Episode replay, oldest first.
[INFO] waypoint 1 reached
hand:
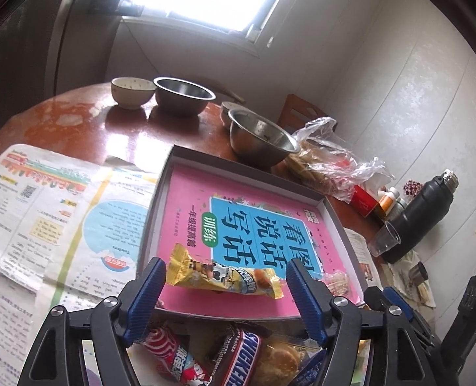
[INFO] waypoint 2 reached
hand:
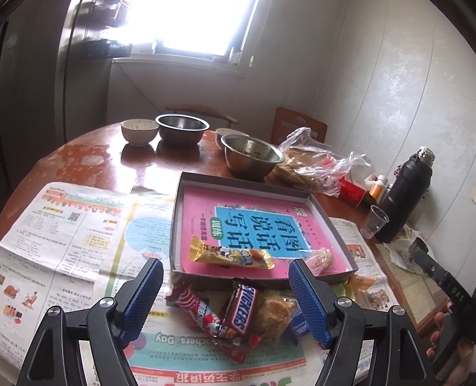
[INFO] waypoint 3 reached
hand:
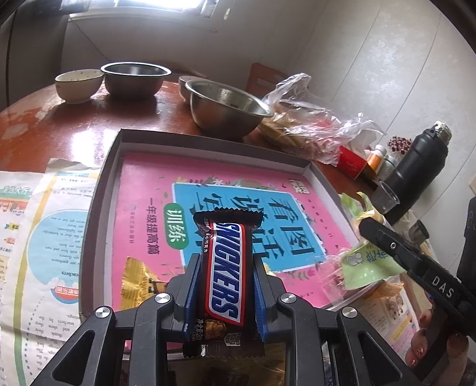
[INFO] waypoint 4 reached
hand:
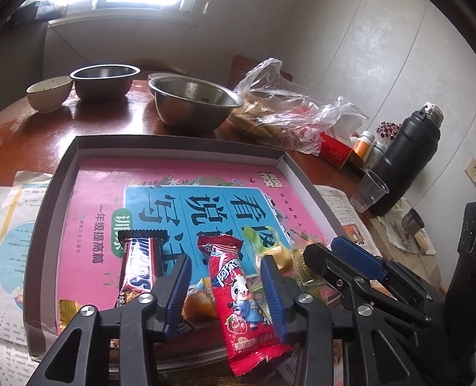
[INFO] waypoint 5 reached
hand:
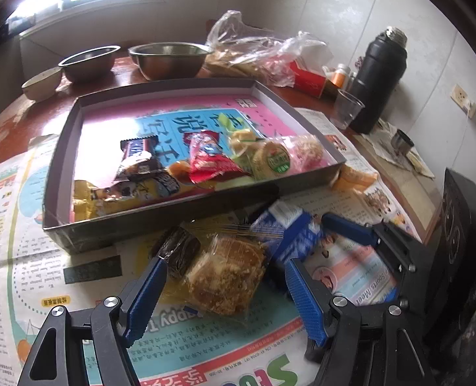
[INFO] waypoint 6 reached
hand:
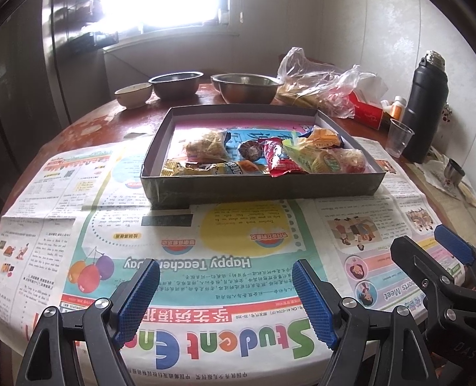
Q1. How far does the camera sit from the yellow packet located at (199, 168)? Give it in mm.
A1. 201

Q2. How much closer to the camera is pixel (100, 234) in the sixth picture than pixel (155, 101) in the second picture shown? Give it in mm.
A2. 1037

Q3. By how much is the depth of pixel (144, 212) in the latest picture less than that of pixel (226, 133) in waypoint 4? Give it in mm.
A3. 185

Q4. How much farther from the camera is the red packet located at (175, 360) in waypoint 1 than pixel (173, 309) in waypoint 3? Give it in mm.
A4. 33

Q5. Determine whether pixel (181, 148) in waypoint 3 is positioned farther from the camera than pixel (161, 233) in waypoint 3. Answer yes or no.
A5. Yes.

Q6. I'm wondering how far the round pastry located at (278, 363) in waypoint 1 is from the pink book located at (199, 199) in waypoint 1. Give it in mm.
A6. 209

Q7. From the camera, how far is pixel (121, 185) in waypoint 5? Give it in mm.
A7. 129

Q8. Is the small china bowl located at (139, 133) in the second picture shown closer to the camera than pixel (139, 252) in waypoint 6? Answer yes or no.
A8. No.

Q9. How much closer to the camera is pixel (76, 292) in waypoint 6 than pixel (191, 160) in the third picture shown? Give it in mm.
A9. 131

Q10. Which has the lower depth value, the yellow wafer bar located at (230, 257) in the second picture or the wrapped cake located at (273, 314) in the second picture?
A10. wrapped cake

